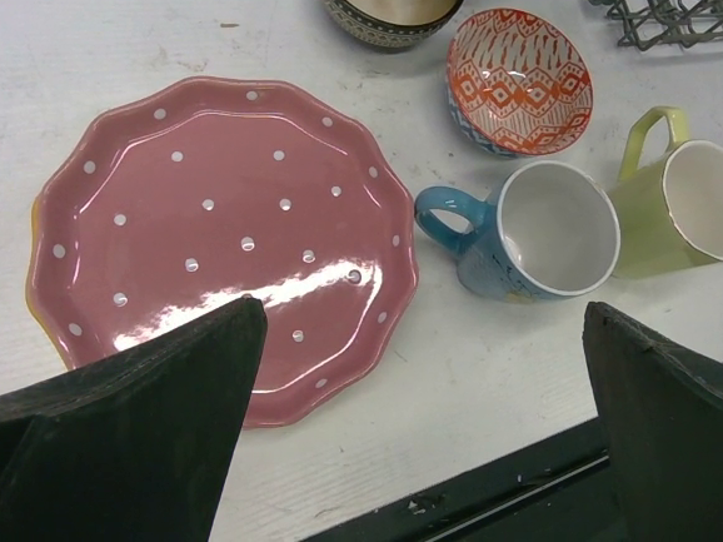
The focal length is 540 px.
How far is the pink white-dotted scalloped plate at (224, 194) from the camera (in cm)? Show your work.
Actual size ≈ 19.5 cm
Edge pixels: (47, 183), (409, 300)
Size in the image = √((409 - 47)² + (300 - 183)²) = 380 px
Distance = focal length × actual size / size in the image = 540 × 19.5 / 380 = 27.7 cm
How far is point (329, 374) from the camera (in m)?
0.29
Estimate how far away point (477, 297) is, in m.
0.40
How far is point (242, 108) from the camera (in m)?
0.32
